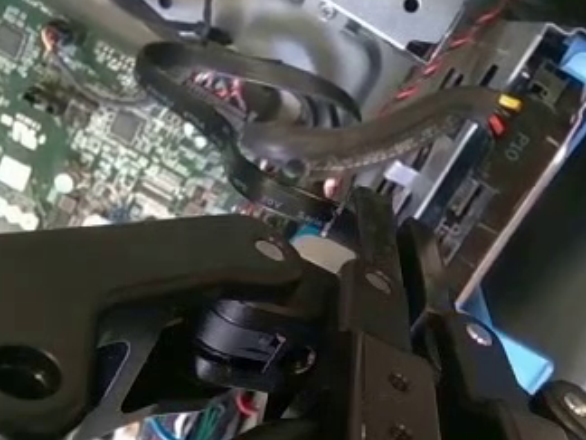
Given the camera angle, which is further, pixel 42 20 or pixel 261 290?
pixel 42 20

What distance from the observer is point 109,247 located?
10.0 cm

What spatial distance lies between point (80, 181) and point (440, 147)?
187 mm

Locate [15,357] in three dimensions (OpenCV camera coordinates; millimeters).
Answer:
(-29, 15, 78)

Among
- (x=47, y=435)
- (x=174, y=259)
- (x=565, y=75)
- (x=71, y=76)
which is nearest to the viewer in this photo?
(x=47, y=435)

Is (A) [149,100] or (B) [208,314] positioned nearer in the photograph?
(B) [208,314]

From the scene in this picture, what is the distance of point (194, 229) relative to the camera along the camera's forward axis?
0.114 m

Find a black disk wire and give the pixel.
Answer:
[328,136]

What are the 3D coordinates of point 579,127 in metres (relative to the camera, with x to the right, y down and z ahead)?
(0.072, -0.023, 0.176)

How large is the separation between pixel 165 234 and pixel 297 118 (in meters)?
0.213

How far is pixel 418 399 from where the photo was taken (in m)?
0.094

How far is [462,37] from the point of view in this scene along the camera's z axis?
0.222m

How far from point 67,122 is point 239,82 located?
79 millimetres

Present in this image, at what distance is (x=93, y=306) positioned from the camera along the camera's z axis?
8.8cm

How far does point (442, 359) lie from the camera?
123mm

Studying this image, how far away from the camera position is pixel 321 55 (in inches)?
12.43

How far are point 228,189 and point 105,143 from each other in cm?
5.7

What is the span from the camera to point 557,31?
0.166 metres
